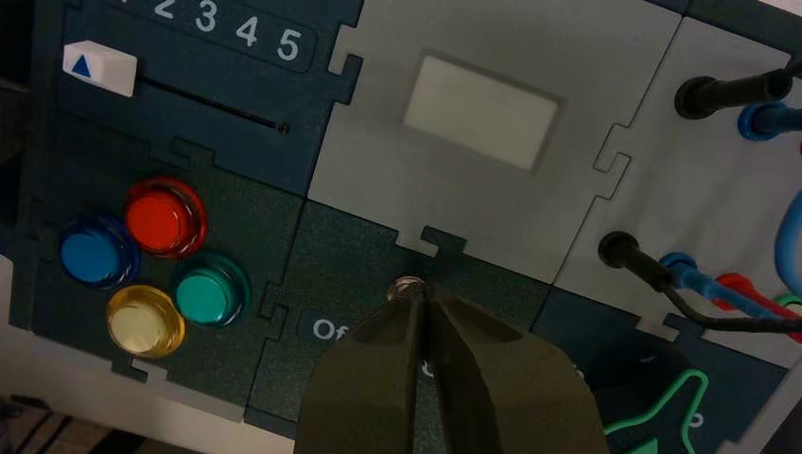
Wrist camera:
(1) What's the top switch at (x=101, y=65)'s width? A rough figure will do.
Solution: The top switch at (x=101, y=65): about 14 millimeters.
